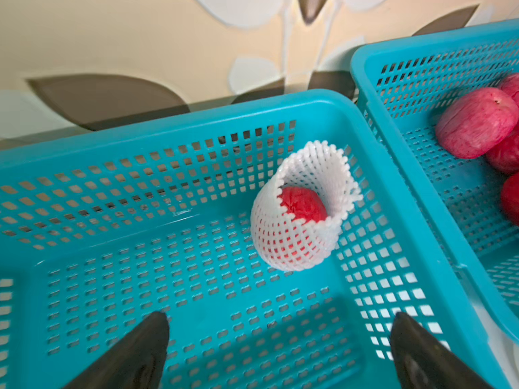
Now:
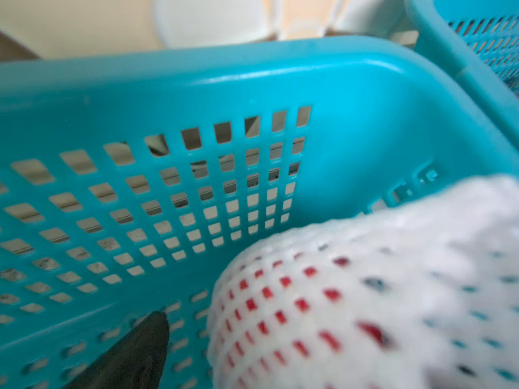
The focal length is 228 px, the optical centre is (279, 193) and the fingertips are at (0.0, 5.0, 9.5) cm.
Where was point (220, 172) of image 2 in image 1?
[256, 148]
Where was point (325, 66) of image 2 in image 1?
[299, 105]
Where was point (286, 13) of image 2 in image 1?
[289, 68]
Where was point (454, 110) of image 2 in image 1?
[353, 122]
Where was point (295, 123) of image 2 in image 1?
[289, 127]
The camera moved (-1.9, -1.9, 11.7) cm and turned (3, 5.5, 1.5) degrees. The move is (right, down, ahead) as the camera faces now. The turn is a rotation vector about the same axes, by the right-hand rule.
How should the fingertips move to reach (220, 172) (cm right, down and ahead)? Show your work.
In image 1: (256, 148)
Lens distortion: small, but non-square pixels can throw off triangulation
Depth by eye ≈ 9.2 cm
Right of the camera = (x − centre x) × depth / focal length = (220 − 279) × 9.2 / 228 = -2.4 cm
Down from the camera = (y − centre y) × depth / focal length = (172 − 193) × 9.2 / 228 = -0.8 cm
Offset = (right, down, depth) − fingertips = (-2.4, -0.8, 9.2) − (0.0, 5.0, 9.5) = (-2.4, -5.8, -0.3) cm
Would the fingertips close on that exact spot? no
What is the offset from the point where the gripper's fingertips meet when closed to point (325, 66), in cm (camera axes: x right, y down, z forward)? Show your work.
In image 1: (299, 105)
Lens distortion: small, but non-square pixels can throw off triangulation
Depth by eye ≈ 7.8 cm
Right of the camera ≈ 1.6 cm
Down from the camera ≈ -4.0 cm
Offset = (right, down, depth) − fingertips = (1.6, -4.0, 7.8) − (0.0, 5.0, 9.5) = (1.6, -9.0, -1.7) cm
Would the fingertips close on that exact spot? no
